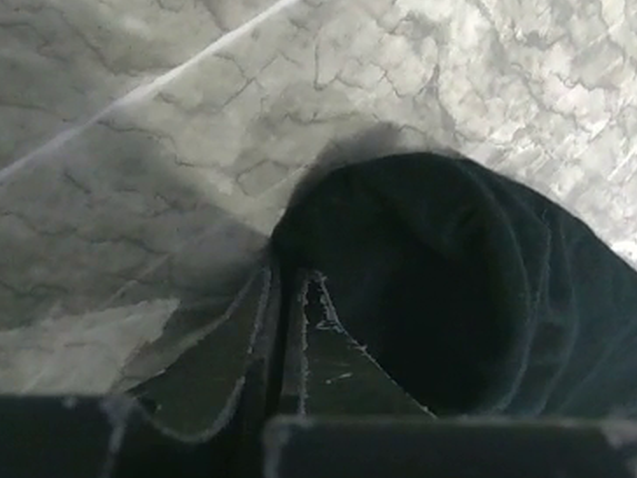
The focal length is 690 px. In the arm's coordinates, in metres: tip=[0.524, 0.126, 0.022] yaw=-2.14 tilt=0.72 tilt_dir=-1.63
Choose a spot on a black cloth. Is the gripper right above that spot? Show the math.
Black cloth: at (483, 296)
Spot straight below the gripper: (277, 268)
Gap right in the picture ≈ 0.043 m
Gap up in the picture ≈ -0.013 m
Picture right, in the arm's axes = (cos(yaw), sin(yaw)) = (cos(-2.14), sin(-2.14)) = (-0.539, -0.842)
Picture up, in the arm's axes = (-sin(yaw), cos(yaw)) = (0.842, -0.539)
Move = gap right × picture right + gap up × picture up = 0.043 × (-0.539, -0.842) + (-0.013) × (0.842, -0.539) = (-0.034, -0.029) m
Target = tip + move = (0.524, 0.126) + (-0.034, -0.029) = (0.490, 0.097) m
Distance to move = √((-0.034)² + (-0.029)²) = 0.045 m
Lined up (within 0.02 m)? 0.045 ≥ 0.02, so no
